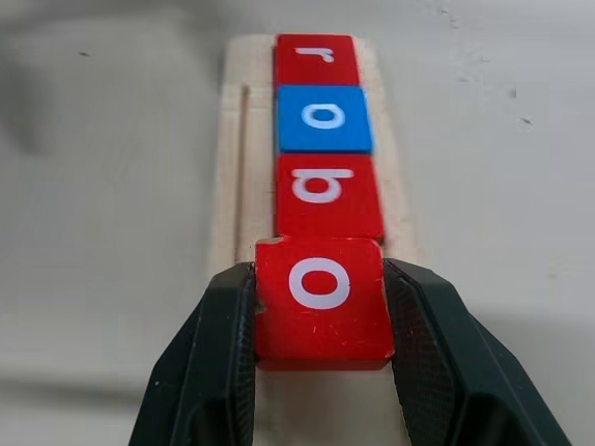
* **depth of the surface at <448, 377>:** 0.06 m
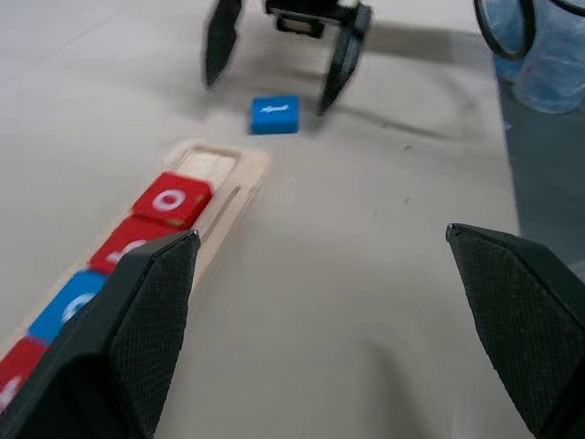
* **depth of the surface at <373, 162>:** 0.21 m
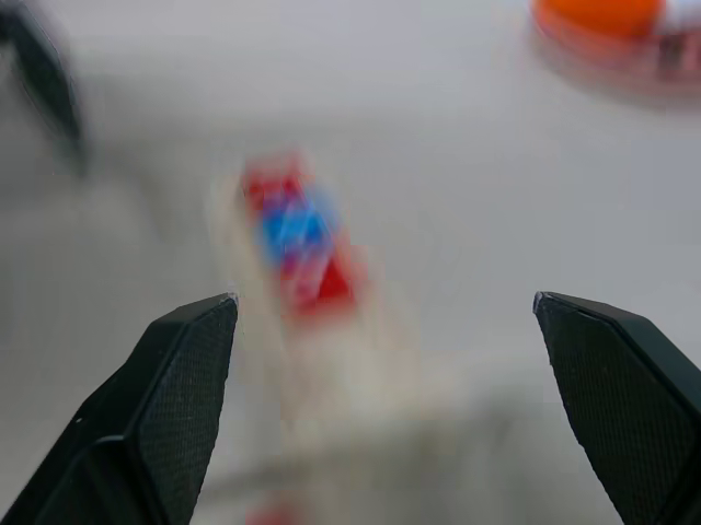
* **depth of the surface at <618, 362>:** 0.07 m
